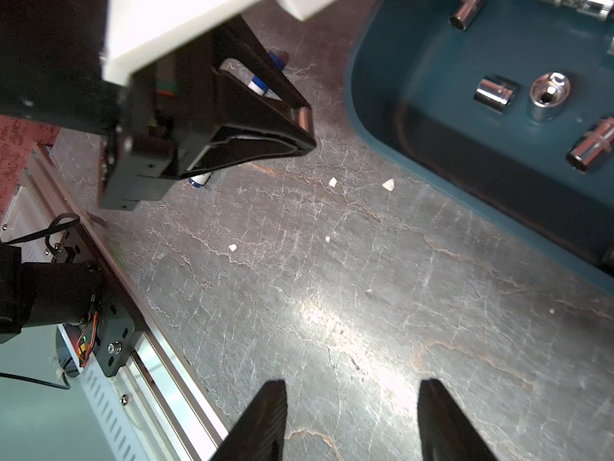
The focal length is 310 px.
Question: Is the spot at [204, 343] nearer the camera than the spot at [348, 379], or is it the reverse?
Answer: The spot at [348, 379]

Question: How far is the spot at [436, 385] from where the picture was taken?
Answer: Roughly 3.4 inches

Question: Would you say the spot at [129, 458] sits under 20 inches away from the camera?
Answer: Yes

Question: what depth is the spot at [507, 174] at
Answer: Roughly 7.3 inches

